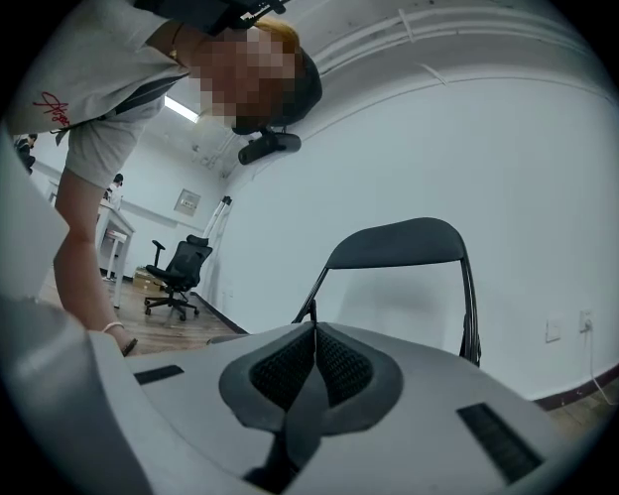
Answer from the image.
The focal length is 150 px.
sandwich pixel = Sandwich not found.
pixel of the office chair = [177, 271]
